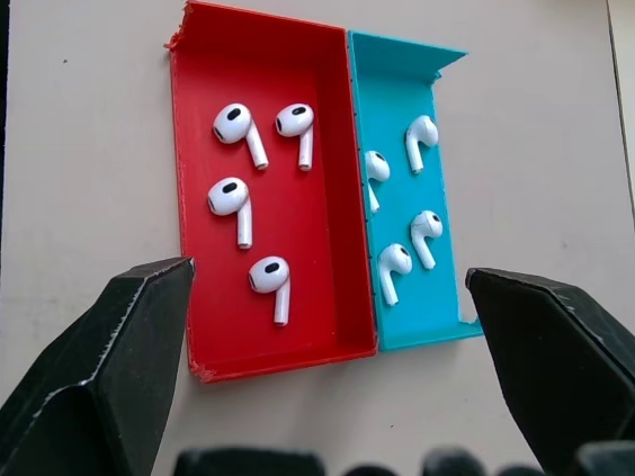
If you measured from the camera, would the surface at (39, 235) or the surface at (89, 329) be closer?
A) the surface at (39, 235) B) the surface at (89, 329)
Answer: B
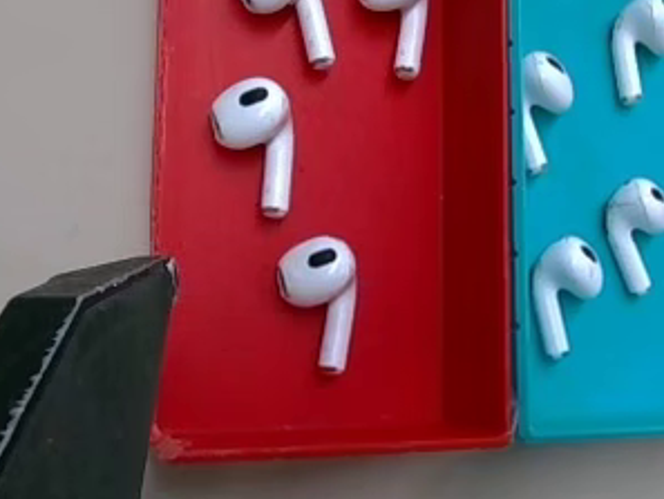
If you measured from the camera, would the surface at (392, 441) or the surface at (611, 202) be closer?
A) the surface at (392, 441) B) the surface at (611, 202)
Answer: A
